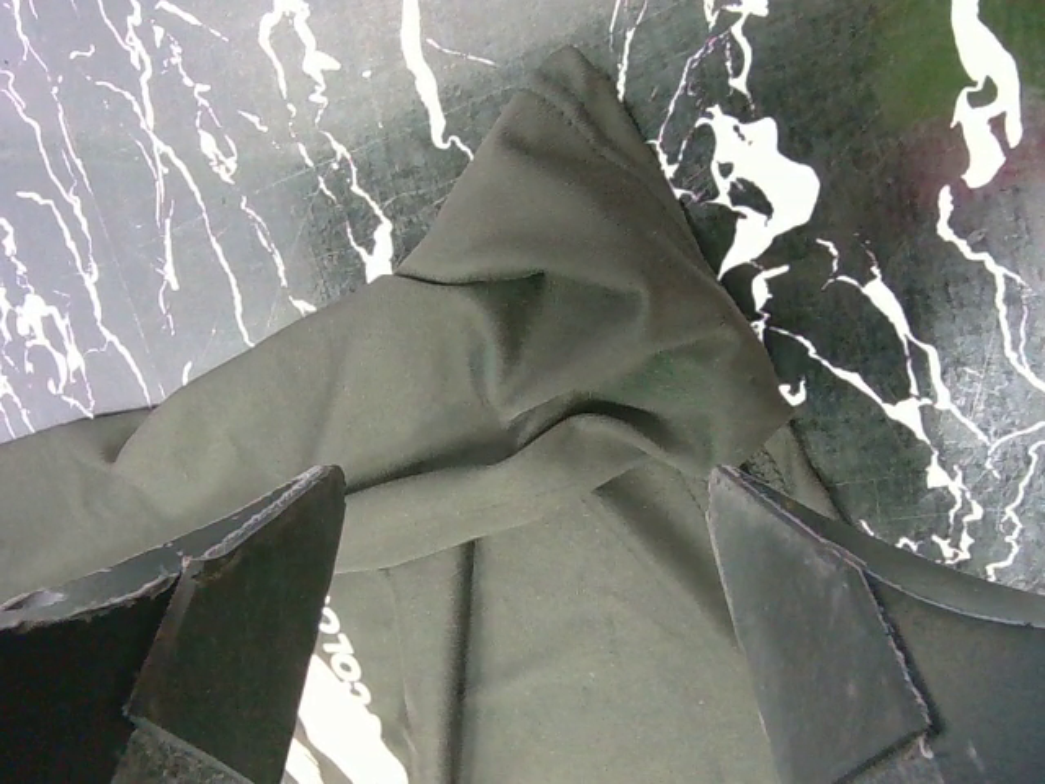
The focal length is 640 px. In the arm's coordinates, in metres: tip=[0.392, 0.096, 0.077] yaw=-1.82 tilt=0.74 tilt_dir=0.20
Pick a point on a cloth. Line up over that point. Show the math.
Cloth: pixel (528, 399)
Going straight down, the gripper lands at: (576, 435)
Offset right in the image ≈ -0.013 m
Offset up in the image ≈ 0.010 m
Image right, in the arm's axes = (cos(yaw), sin(yaw)) = (cos(-1.82), sin(-1.82)) = (-0.247, -0.969)
Image up, in the arm's axes = (-sin(yaw), cos(yaw)) = (0.969, -0.247)
Move = offset right × image right + offset up × image up = -0.013 × (-0.247, -0.969) + 0.010 × (0.969, -0.247) = (0.013, 0.010) m
New position = tip + move = (0.392, 0.096) + (0.013, 0.010) = (0.405, 0.106) m
Distance to move = √(0.013² + 0.010²) = 0.016 m
Lined up to begin with (within 0.02 m)? 0.016 < 0.02, so yes
